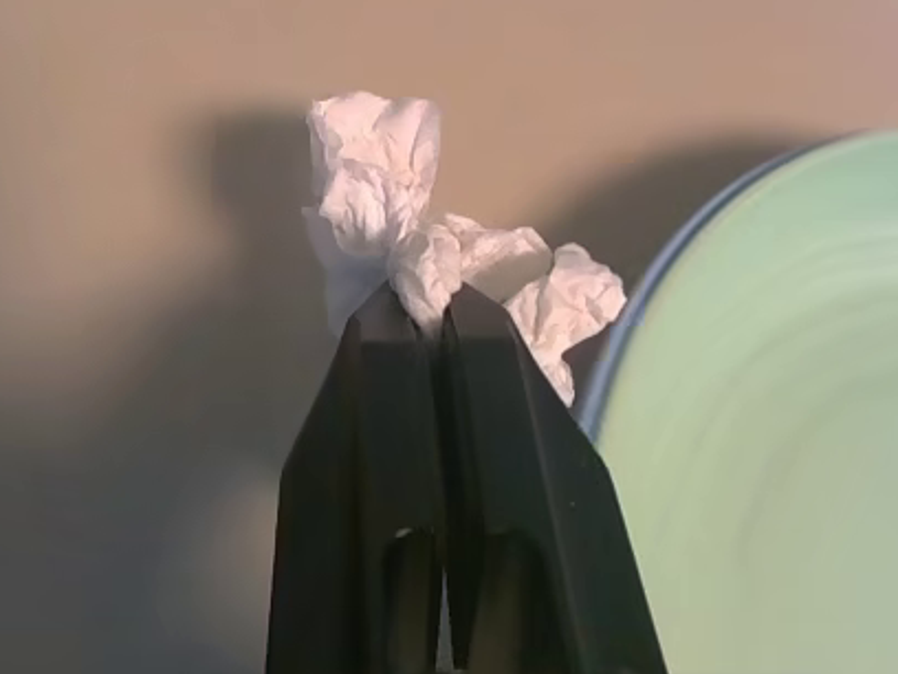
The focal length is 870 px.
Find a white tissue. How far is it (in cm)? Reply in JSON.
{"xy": [375, 146], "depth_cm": 13.8}
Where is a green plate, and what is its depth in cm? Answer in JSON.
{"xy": [826, 408], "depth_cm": 17.2}
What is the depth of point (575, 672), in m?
0.07
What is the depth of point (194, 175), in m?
0.16
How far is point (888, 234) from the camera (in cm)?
17.9
